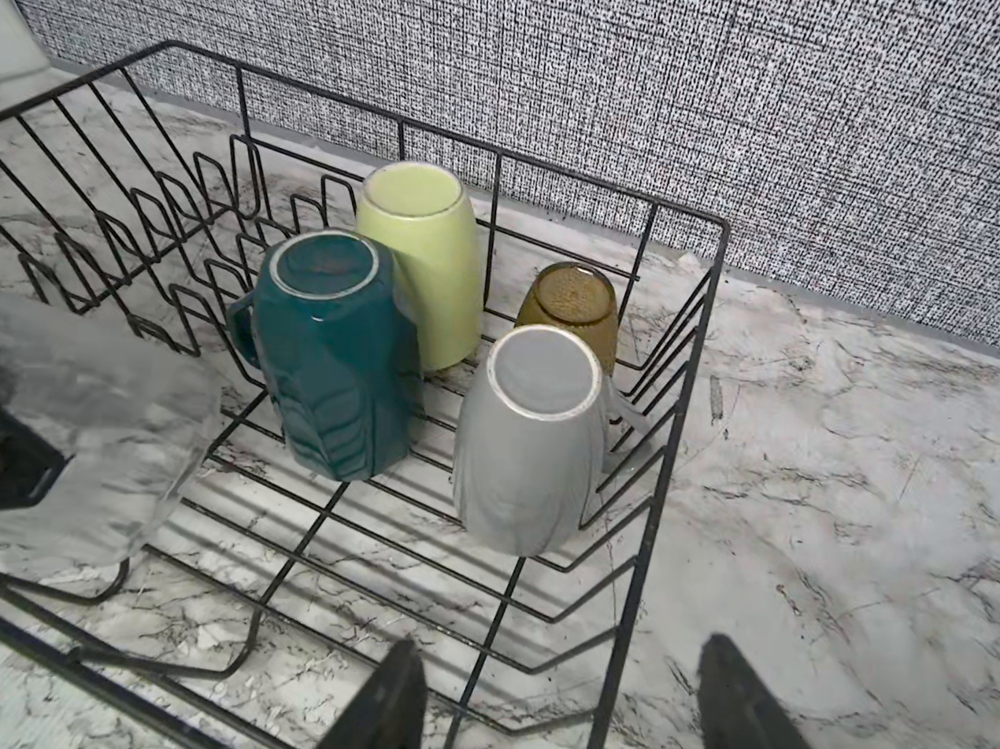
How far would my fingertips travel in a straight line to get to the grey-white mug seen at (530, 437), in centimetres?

I estimate 13.3 cm.

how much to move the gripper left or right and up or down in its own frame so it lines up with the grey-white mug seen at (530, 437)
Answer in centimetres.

Move the gripper 0.9 cm left and 3.9 cm down.

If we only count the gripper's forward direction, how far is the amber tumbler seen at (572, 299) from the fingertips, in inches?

That'd be 9.0 in.

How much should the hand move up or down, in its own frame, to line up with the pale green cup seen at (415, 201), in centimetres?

Move the gripper 3.1 cm up.

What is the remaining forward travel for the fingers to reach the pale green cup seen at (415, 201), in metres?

Still 0.247 m.

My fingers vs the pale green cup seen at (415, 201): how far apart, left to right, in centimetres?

My estimate is 7.7 cm left.

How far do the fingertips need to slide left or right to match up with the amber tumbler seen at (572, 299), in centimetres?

Maybe 1.2 cm right.

